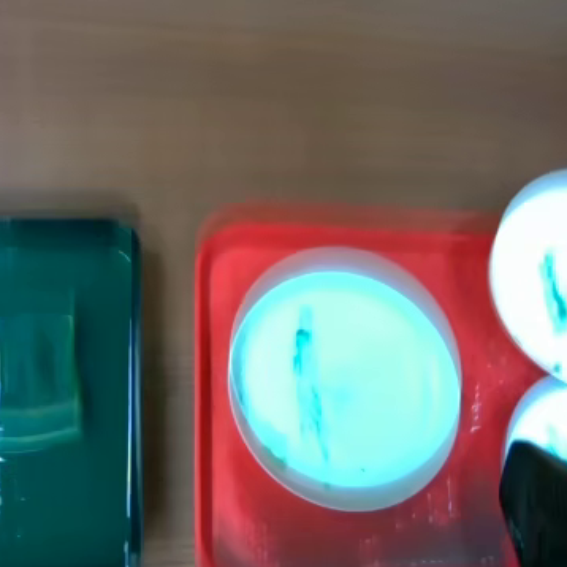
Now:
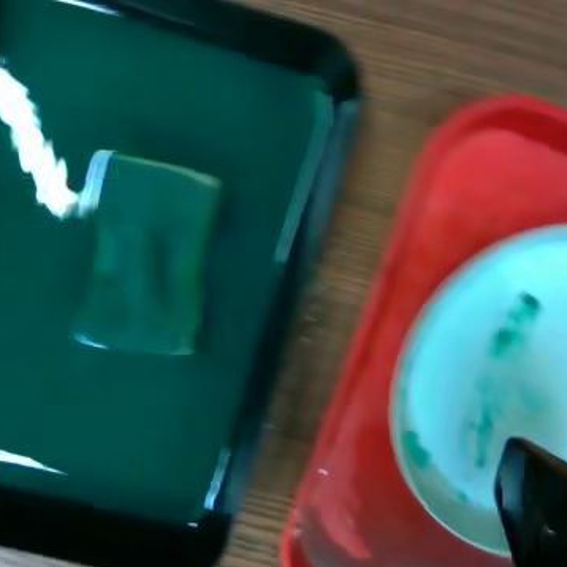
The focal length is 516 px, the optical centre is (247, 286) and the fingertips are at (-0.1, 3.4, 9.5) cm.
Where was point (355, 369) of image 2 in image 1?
[203, 417]
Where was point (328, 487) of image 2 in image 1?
[218, 508]
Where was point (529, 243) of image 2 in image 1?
[284, 296]
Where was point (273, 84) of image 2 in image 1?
[94, 257]
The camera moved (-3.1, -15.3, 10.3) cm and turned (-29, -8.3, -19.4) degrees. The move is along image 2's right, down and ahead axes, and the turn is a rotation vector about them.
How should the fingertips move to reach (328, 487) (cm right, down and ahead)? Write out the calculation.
Same point in image 1: (218, 508)
Lens distortion: small
Corrected for the turn = (218, 508) rotated by (29, 8.3, 19.4) degrees = (268, 230)
Parallax in y = 230 - 487 = -257 px
Pixels from centre = 230 - 286 = -56 px
Depth = (focal length * move down - pixels from centre * move ahead) / parallax = (516 * (-15.3) - (-56) * 10.3) / (-257) = (-7894.8 - (-576.8)) / (-257) = -7318 / (-257) = 28.5 cm
Right of the camera = (x - centre x) * depth / focal length = (328 - 247) * 28.5 / 516 = 4.5 cm
Down from the camera = (y - centre y) * depth / focal length = (487 - 286) * 28.5 / 516 = 11.1 cm
Offset = (right, down, depth) - fingertips = (4.5, 11.1, 28.5) - (-0.1, 3.4, 9.5) = (4.6, 7.7, 19.0) cm
Between the fingers? no
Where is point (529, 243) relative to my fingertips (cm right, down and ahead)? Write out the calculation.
Same point in image 1: (284, 296)
Lens distortion: small
Corrected for the turn = (284, 296) rotated by (29, 8.3, 19.4) degrees = (413, 44)
Parallax in y = 44 - 243 = -199 px
Pixels from centre = 44 - 286 = -242 px
Depth = (focal length * move down - pixels from centre * move ahead) / parallax = (516 * (-15.3) - (-242) * 10.3) / (-199) = (-7894.8 - (-2492.6)) / (-199) = -5402.2 / (-199) = 27.1 cm
Right of the camera ≈ 15.0 cm
Down from the camera ≈ -2.3 cm
Offset = (right, down, depth) - fingertips = (15.0, -2.3, 27.1) - (-0.1, 3.4, 9.5) = (15.1, -5.7, 17.6) cm
Between the fingers? no
